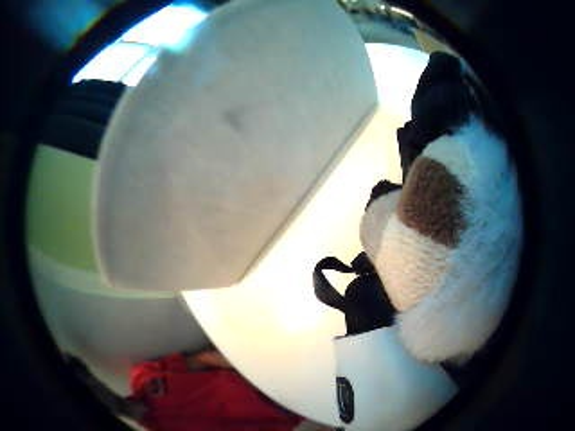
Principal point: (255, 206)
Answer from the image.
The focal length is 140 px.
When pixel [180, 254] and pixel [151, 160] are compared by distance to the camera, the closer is pixel [151, 160].
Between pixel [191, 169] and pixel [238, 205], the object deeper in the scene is pixel [238, 205].
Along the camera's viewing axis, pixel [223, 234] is 0.119 meters out.
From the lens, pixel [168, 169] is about 0.068 meters away.
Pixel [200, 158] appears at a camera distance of 0.076 meters.
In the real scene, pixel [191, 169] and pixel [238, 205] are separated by 0.047 meters, point to point.
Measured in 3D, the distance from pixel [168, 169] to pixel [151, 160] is 0.010 meters.
